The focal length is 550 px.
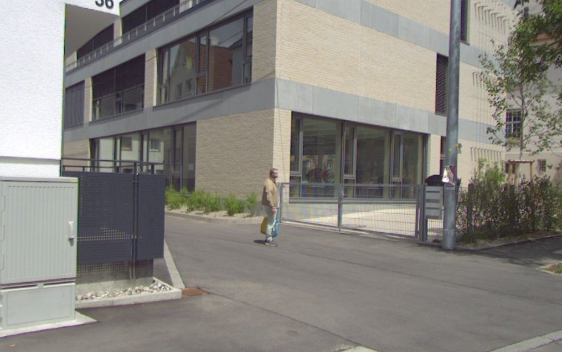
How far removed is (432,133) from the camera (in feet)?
83.5

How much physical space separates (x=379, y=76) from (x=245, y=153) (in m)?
6.62

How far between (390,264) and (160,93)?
17.4 m

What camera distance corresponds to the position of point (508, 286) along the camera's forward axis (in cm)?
855

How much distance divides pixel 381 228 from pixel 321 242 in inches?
139

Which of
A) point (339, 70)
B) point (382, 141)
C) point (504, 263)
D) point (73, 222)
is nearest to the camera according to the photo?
point (73, 222)

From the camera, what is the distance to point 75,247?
578cm

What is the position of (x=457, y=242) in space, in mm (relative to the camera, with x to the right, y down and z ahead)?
(3774, 1396, 12581)

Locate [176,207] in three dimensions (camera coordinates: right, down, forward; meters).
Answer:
(-3.90, 1.13, 20.17)

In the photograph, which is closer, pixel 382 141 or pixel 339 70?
pixel 339 70

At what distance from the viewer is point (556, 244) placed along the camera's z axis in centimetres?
1373

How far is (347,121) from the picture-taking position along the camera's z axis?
69.6ft

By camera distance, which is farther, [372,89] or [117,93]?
[117,93]

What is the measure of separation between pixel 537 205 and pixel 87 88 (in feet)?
82.0

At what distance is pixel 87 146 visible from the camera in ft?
104

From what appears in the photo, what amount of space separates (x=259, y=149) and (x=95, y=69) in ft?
54.3

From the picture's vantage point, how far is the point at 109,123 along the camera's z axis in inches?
1133

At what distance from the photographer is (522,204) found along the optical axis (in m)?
14.6

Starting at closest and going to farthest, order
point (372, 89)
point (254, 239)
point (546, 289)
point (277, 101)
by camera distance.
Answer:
point (546, 289) < point (254, 239) < point (277, 101) < point (372, 89)

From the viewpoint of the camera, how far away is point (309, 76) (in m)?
19.1

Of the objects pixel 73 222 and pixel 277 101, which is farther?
pixel 277 101

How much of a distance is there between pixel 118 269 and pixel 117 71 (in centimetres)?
2421

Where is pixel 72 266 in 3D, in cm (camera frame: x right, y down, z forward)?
(-226, 94, 572)
